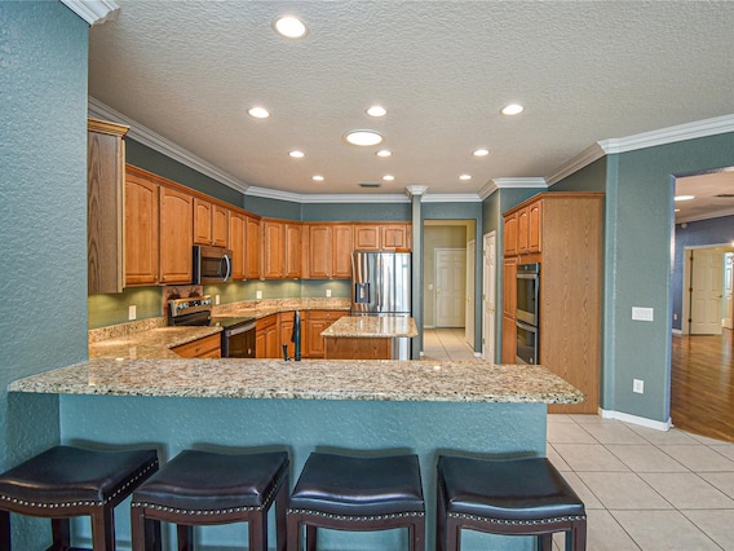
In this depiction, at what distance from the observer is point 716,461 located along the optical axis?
2.69m

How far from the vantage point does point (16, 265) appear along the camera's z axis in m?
1.47

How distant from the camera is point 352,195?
20.3 feet

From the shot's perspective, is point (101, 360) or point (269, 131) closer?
point (101, 360)

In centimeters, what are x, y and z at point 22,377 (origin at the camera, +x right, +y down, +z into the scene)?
(-135, 40, 150)

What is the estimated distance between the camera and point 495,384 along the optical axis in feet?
4.67

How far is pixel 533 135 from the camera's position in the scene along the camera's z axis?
3.35 metres

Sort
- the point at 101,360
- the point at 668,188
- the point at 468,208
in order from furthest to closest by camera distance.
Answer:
the point at 468,208 > the point at 668,188 > the point at 101,360

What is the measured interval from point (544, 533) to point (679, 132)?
3.59 metres

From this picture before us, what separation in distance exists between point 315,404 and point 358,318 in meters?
2.72

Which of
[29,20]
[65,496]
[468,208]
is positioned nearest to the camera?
[65,496]

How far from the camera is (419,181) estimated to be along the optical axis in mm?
5187

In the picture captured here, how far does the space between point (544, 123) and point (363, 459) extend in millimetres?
3018

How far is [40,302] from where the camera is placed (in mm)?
1557

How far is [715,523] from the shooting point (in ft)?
6.66

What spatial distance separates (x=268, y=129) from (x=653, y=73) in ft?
9.63

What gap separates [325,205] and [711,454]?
18.3 ft

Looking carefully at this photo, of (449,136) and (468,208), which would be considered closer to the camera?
(449,136)

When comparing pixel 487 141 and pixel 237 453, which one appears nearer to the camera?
pixel 237 453

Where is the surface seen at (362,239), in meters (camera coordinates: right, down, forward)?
(-0.06, -0.58, 6.03)

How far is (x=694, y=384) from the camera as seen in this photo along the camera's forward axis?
4.45m

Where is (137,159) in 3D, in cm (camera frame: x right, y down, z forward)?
(-211, -107, 348)

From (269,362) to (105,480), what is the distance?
0.72 meters
